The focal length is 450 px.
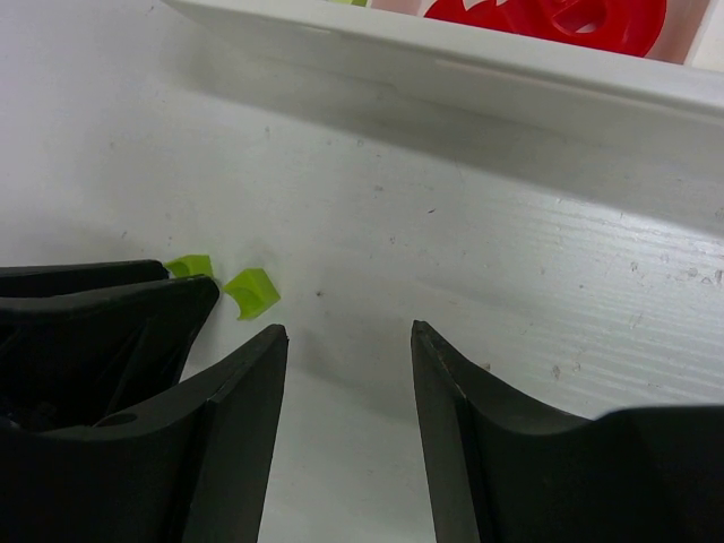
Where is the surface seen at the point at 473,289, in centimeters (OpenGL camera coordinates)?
(4.0, -0.5, -16.3)

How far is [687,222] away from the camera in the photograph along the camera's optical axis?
14.0 centimetres

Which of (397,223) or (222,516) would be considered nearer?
(222,516)

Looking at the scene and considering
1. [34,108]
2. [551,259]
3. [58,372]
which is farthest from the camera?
[34,108]

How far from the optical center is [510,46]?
100mm

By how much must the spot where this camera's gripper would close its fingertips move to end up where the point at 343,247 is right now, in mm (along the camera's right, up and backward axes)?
(-3, 30, -31)

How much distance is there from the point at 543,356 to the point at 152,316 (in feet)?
0.461

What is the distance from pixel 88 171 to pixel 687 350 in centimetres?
27.0

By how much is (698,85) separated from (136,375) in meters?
0.180

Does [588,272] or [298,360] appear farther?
[298,360]

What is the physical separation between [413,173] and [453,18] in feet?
0.173

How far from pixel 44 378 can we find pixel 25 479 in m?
0.110

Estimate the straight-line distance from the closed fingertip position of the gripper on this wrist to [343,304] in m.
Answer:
0.032

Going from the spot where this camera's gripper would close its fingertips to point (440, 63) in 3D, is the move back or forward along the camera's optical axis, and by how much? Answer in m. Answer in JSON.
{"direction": "back", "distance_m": 0.037}

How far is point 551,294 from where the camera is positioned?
154 mm

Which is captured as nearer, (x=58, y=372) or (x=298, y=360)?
(x=58, y=372)

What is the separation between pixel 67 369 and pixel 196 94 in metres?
0.132

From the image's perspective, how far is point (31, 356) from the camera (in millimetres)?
125

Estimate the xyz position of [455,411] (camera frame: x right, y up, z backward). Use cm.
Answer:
(1.6, -2.4, -7.7)

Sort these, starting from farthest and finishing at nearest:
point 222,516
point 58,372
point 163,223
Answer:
point 163,223 → point 58,372 → point 222,516

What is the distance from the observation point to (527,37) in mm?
99

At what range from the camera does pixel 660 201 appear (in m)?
0.142

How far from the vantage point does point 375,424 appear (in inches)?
6.95

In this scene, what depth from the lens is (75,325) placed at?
134 millimetres

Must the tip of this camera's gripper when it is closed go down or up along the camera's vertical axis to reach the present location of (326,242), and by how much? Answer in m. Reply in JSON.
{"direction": "up", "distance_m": 0.032}

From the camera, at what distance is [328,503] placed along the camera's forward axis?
0.603ft

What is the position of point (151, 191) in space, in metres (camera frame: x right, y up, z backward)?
(-0.102, 0.040, -0.214)
